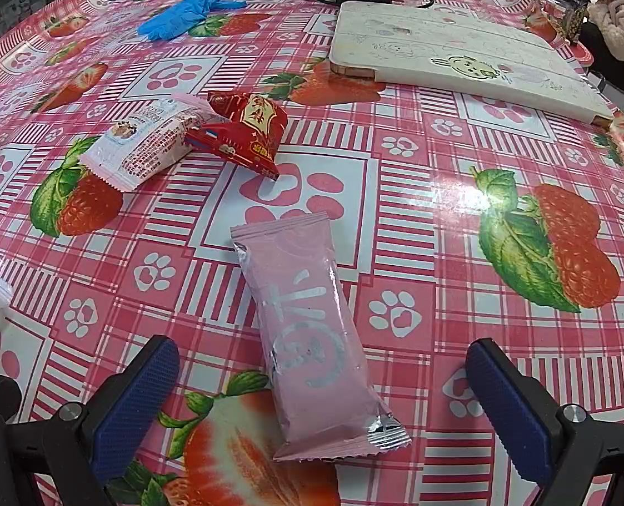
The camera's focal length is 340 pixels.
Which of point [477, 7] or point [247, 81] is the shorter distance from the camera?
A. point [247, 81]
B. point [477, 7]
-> A
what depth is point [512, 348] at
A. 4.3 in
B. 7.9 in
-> A
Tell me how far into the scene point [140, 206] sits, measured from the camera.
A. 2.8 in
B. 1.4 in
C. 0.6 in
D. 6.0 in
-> D
